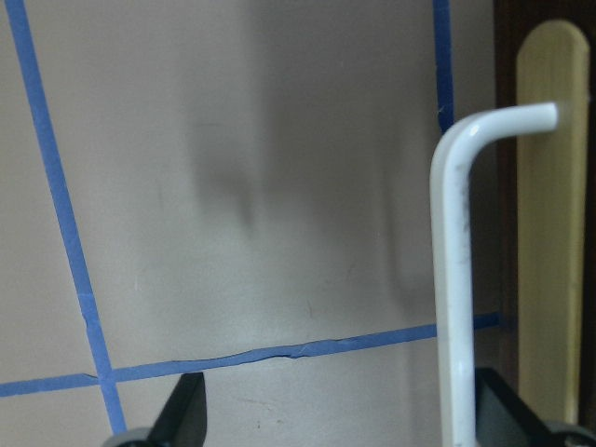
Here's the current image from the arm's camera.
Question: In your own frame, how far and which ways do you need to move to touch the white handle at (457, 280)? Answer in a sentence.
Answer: The hand-frame displacement from the fingertips to the white handle at (457, 280) is 4.1cm to the right, 4.0cm up and 1.0cm back.

